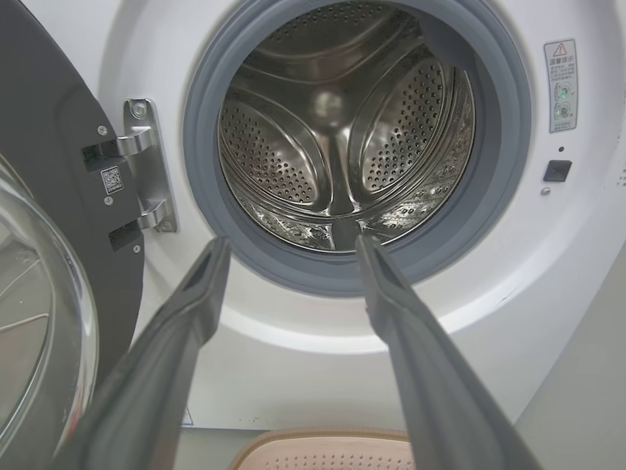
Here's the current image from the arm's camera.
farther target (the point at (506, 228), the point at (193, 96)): the point at (506, 228)
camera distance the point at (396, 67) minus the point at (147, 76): 35.5 centimeters
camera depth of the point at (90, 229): 25.9 centimeters
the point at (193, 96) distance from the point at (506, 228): 36.4 centimeters
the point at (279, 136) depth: 70.1 centimeters
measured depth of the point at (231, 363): 46.1 centimeters
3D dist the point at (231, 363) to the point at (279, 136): 46.9 centimeters
